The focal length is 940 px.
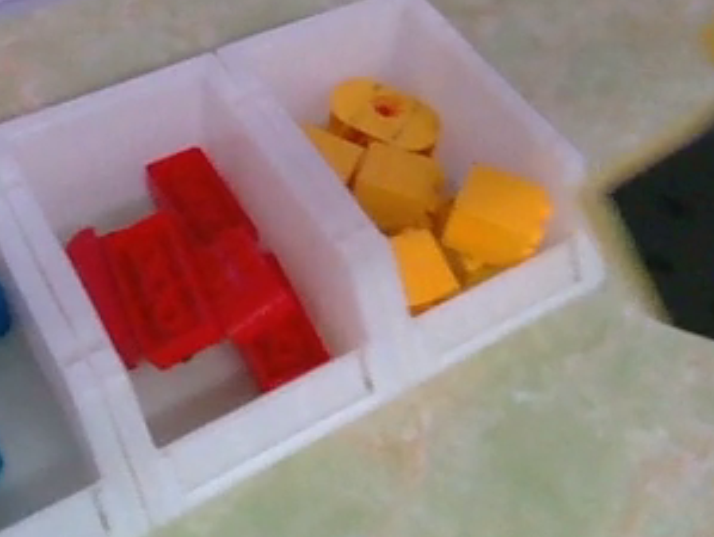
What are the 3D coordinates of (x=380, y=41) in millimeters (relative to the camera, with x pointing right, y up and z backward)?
(13, 125, -509)

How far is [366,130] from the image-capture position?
1.629 feet

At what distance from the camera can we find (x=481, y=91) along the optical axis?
1.553ft

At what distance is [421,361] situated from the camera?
0.422 meters

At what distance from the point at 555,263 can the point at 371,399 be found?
11.3 cm

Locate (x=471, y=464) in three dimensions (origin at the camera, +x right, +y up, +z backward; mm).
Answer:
(51, -86, -439)

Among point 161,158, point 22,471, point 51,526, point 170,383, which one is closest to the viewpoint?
point 51,526

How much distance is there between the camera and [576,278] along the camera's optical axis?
46.1cm

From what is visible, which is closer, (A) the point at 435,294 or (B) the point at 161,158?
(A) the point at 435,294

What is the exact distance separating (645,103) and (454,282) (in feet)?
0.719

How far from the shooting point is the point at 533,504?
1.419ft

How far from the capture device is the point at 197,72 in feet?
1.461

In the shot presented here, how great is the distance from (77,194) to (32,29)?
16.1 centimetres

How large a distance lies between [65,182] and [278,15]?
20.9 cm

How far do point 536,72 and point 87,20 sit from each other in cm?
28.5

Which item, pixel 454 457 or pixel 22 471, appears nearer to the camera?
pixel 22 471

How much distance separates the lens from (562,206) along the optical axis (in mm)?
457

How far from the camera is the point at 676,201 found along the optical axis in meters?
0.199

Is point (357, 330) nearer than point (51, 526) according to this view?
No

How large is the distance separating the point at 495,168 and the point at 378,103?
7.3 cm

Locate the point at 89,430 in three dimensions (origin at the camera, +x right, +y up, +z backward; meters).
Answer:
(-0.100, -0.060, -0.352)

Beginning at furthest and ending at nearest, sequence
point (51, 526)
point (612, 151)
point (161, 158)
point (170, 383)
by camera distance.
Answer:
1. point (612, 151)
2. point (161, 158)
3. point (170, 383)
4. point (51, 526)

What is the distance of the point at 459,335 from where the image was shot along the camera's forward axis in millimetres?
432
